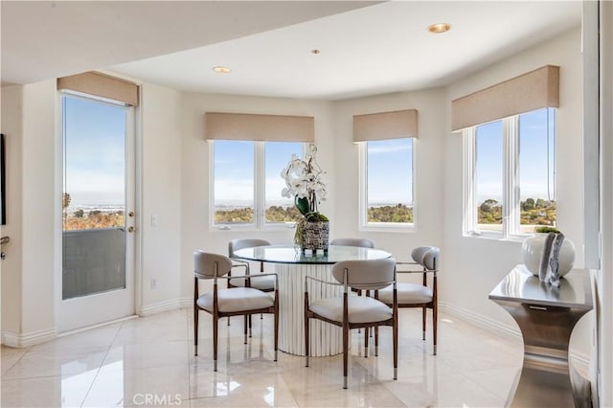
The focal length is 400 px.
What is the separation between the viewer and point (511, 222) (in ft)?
11.9

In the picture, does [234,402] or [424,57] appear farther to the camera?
[424,57]

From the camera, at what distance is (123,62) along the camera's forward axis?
8.86ft

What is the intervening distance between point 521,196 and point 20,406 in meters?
3.95

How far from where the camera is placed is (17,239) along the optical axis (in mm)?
3258

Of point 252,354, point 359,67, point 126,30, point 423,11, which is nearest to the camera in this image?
point 126,30

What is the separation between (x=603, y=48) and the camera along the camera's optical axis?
1.43 meters

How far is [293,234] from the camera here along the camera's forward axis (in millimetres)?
4969

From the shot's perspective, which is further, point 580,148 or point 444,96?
point 444,96

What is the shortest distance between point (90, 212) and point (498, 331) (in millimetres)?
3980

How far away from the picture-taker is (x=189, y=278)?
4676mm

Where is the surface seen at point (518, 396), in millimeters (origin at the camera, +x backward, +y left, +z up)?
(-1890, -996, -906)

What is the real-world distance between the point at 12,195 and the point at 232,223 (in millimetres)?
2220

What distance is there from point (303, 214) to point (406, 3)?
1769mm

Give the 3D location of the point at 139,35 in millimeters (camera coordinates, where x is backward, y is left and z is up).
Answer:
(-2250, 934, 939)

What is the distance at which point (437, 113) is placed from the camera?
4.51m

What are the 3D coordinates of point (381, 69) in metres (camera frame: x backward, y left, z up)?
(-3.90, -0.73, 1.30)

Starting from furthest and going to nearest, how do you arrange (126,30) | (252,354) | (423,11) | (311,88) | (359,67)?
(311,88)
(359,67)
(252,354)
(423,11)
(126,30)

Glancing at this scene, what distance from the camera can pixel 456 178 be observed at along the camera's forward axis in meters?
4.27

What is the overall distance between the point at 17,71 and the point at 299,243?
8.04 feet

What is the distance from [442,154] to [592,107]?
289 centimetres

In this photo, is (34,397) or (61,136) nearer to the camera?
(34,397)

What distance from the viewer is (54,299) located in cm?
346
